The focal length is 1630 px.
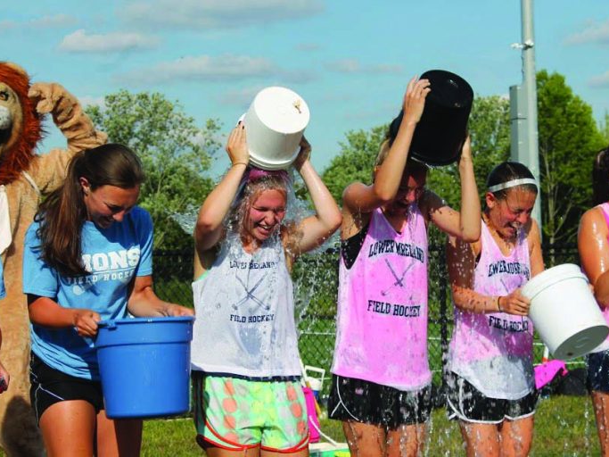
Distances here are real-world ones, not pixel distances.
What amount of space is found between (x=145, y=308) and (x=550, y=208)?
66563 mm

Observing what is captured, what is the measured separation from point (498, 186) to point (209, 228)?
203 cm

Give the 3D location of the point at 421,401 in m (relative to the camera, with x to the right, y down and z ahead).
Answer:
(0.53, 0.78, 7.36)

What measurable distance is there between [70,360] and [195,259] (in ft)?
2.52

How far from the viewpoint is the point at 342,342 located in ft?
24.4

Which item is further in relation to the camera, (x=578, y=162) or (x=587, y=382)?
(x=578, y=162)

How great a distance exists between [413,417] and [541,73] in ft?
233

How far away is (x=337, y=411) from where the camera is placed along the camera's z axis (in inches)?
288

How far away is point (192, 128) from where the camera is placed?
6787cm

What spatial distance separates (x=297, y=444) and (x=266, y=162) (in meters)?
1.19

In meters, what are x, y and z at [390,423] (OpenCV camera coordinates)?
(0.39, 0.87, 7.26)

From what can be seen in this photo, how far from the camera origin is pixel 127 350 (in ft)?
20.0

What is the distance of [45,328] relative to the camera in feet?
21.8

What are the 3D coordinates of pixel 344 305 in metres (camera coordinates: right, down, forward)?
(0.18, 0.36, 7.50)

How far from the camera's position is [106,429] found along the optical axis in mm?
6761

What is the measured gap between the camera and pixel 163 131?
67.3 m

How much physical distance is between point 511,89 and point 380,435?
10.3 meters

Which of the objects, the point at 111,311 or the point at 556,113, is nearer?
the point at 111,311

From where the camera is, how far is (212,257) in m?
7.08

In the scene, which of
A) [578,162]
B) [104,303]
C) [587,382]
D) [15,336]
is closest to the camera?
[104,303]

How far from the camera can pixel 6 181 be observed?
10.1m

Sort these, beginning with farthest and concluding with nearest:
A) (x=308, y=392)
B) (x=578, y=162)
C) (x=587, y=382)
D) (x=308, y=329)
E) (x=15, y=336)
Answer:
(x=578, y=162), (x=308, y=329), (x=308, y=392), (x=15, y=336), (x=587, y=382)

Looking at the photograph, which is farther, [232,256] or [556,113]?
[556,113]
